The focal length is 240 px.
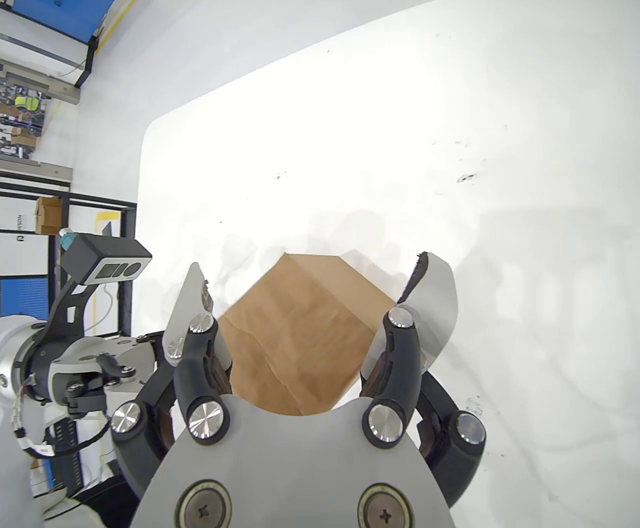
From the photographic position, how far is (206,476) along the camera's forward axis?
0.05m

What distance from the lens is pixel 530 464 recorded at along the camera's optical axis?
13.9 centimetres

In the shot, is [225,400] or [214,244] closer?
[225,400]

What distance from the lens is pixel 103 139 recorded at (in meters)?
2.35

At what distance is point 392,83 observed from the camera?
197 mm

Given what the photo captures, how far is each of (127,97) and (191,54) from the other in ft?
3.40

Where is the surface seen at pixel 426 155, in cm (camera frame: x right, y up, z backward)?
(9.1, 7.7, -18.2)

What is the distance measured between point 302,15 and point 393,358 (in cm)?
150.1

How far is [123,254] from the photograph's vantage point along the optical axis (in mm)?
206

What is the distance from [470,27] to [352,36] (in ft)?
0.34

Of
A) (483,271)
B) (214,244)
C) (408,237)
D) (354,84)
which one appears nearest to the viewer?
(483,271)

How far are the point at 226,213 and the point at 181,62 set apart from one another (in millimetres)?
1959

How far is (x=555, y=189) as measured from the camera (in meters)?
0.14

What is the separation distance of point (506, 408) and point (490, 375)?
0.02m

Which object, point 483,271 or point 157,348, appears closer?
point 483,271

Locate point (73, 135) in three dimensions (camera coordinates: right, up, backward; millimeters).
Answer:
(-3095, 1564, -2961)

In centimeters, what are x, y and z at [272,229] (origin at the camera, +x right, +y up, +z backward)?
(-4.3, 2.8, -27.8)

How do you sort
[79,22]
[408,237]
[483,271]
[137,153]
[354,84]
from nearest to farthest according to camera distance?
[483,271] → [408,237] → [354,84] → [137,153] → [79,22]

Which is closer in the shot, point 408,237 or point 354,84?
point 408,237

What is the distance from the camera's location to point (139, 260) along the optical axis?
226 mm

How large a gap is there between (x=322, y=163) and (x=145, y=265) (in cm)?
20.5

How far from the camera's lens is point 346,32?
0.724 ft

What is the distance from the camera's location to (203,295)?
110 mm
